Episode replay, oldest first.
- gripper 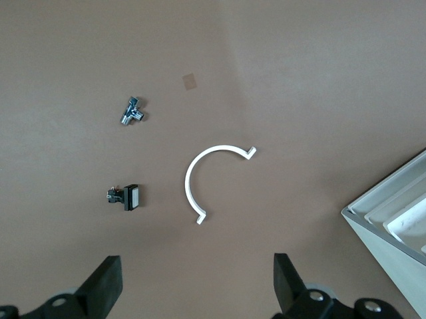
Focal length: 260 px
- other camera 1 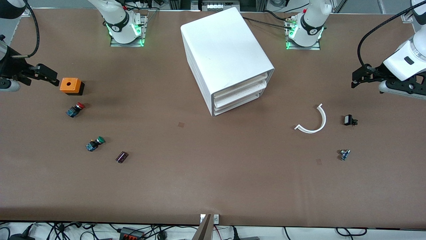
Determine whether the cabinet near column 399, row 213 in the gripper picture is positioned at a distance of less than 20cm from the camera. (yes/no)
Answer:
no
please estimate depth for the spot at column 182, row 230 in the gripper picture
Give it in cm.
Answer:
around 56.4cm
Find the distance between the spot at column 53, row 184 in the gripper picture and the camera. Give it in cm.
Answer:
around 54.8cm
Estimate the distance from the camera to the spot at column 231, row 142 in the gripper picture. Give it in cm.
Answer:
around 54.3cm
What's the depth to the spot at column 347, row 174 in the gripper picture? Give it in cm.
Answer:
around 55.5cm
